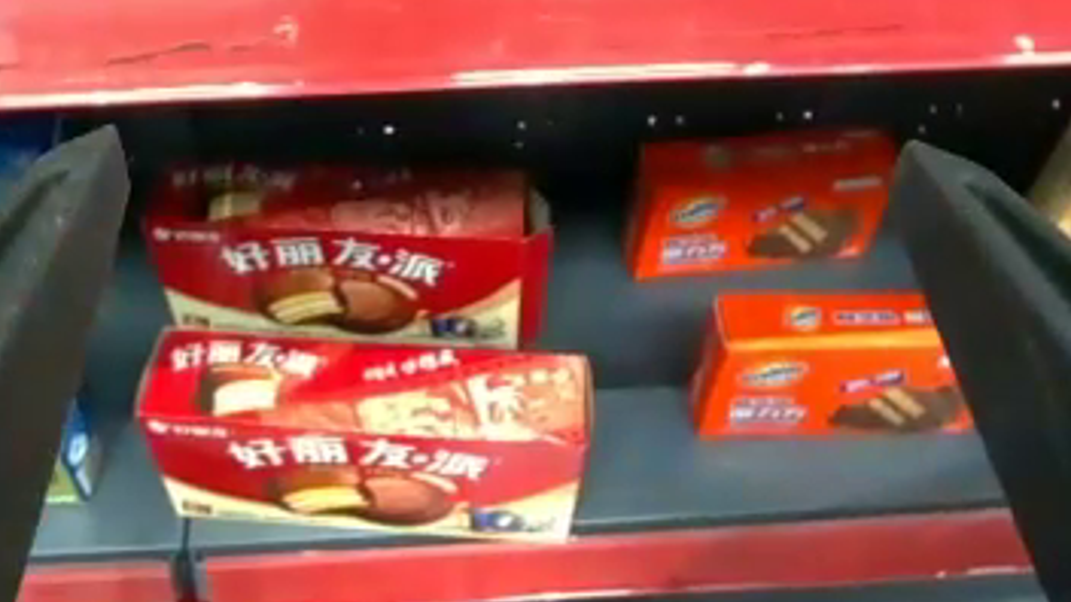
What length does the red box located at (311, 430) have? Approximately 9.2 in
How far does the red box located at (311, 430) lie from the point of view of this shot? Approximately 20.6 in
